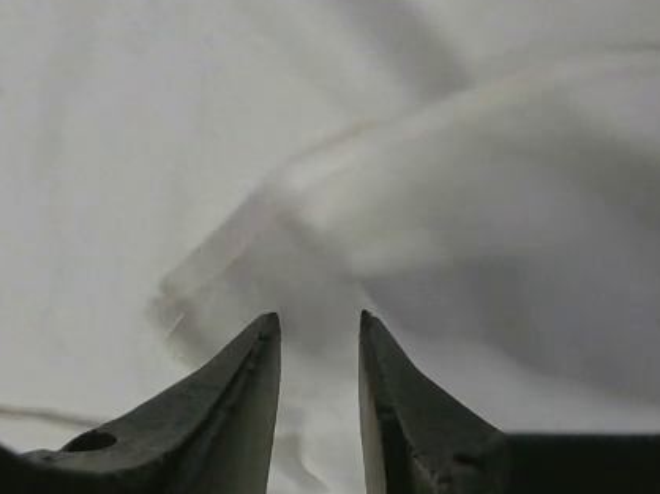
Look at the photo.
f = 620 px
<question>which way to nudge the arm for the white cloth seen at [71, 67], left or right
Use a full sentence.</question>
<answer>The side of the gripper that the white cloth seen at [71, 67] is on is the left.</answer>
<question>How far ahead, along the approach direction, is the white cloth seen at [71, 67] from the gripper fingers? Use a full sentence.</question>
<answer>The along-axis distance from the fingertips to the white cloth seen at [71, 67] works out to 0.072 m.</answer>
